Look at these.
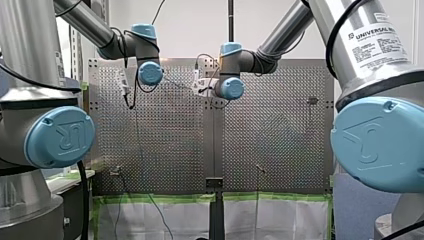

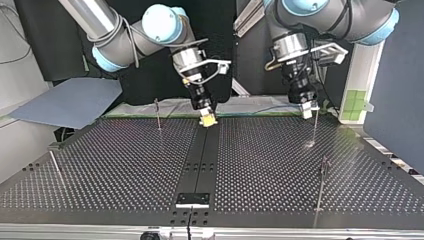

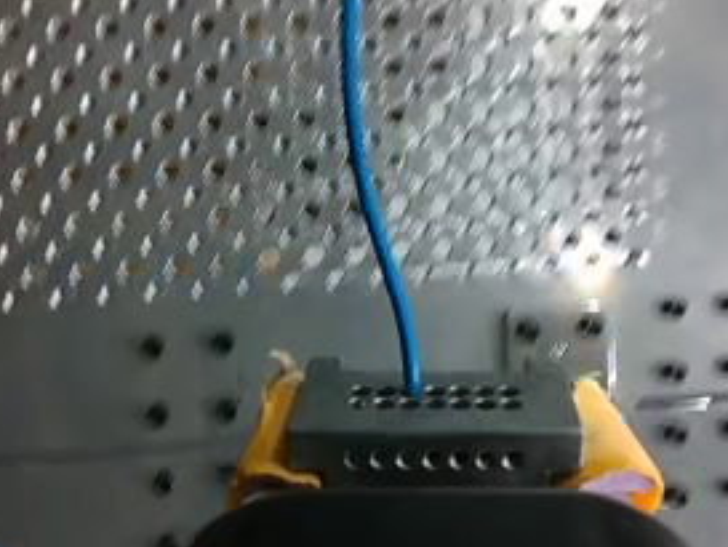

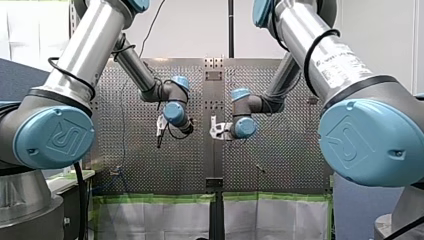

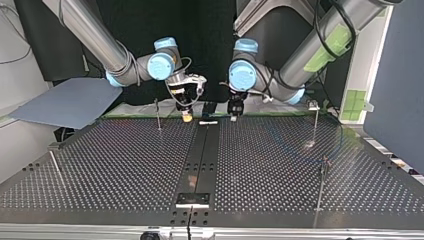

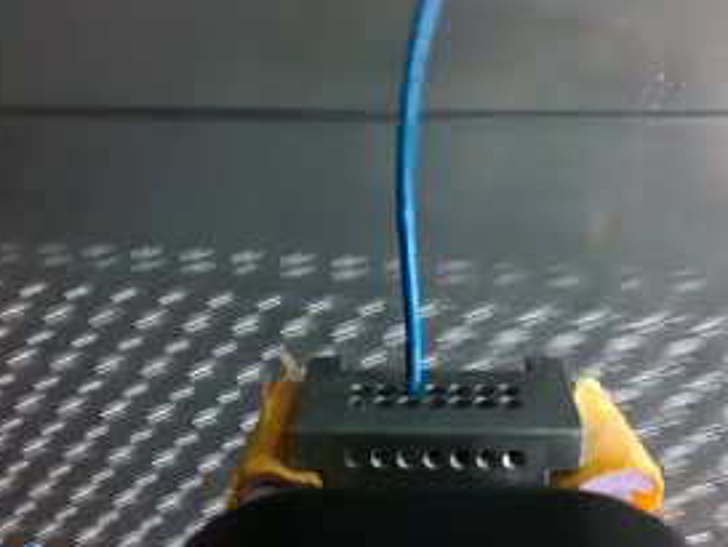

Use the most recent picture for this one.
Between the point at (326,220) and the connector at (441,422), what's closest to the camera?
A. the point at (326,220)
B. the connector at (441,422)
B. the connector at (441,422)
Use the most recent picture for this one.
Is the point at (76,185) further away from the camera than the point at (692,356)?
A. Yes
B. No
A. Yes
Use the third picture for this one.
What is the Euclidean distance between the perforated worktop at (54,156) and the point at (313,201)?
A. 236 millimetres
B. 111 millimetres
B. 111 millimetres
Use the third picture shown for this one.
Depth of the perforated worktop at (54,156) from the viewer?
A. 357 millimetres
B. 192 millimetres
A. 357 millimetres
